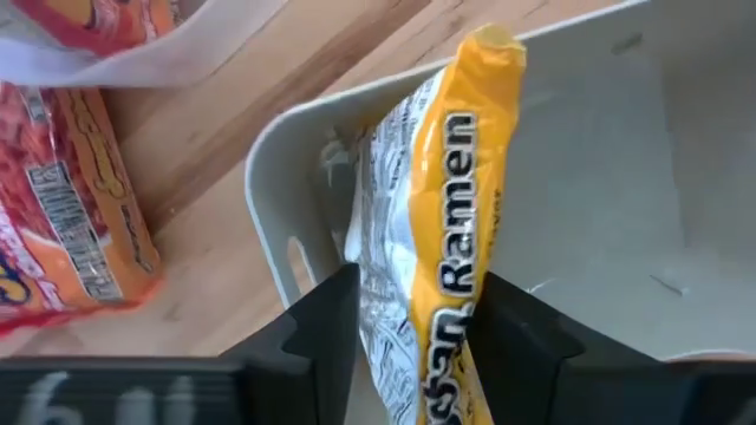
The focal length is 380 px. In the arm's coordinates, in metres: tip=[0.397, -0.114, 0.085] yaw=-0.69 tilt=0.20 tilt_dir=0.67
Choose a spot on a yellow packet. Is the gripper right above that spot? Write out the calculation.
Yellow packet: pixel (443, 223)
Going straight down, the gripper lands at: (415, 282)
Offset right in the picture ~ 0.001 m
Offset up in the picture ~ 0.023 m
Picture right, in the arm's axes = (cos(yaw), sin(yaw)) = (cos(-0.69), sin(-0.69)) = (0.771, -0.637)
Picture up, in the arm's axes = (-sin(yaw), cos(yaw)) = (0.637, 0.771)
Move = offset right * picture right + offset up * picture up = 0.001 * (0.771, -0.637) + 0.023 * (0.637, 0.771) = (0.015, 0.017) m
Target = tip + move = (0.397, -0.114) + (0.015, 0.017) = (0.412, -0.097) m
Distance to move = sqrt(0.015**2 + 0.017**2) = 0.023 m
Lined up (within 0.02 m)? 0.023 >= 0.02, so no
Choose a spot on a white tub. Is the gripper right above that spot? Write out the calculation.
White tub: pixel (616, 201)
Going straight down, the gripper lands at: (415, 282)
Offset right in the picture ~ 0.116 m
Offset up in the picture ~ 0.012 m
Picture right, in the arm's axes = (cos(yaw), sin(yaw)) = (cos(-0.69), sin(-0.69)) = (0.771, -0.637)
Picture up, in the arm's axes = (-sin(yaw), cos(yaw)) = (0.637, 0.771)
Move = offset right * picture right + offset up * picture up = 0.116 * (0.771, -0.637) + 0.012 * (0.637, 0.771) = (0.097, -0.065) m
Target = tip + move = (0.397, -0.114) + (0.097, -0.065) = (0.494, -0.179) m
Distance to move = sqrt(0.097**2 + (-0.065)**2) = 0.117 m
Lined up (within 0.02 m)? 0.117 >= 0.02, so no
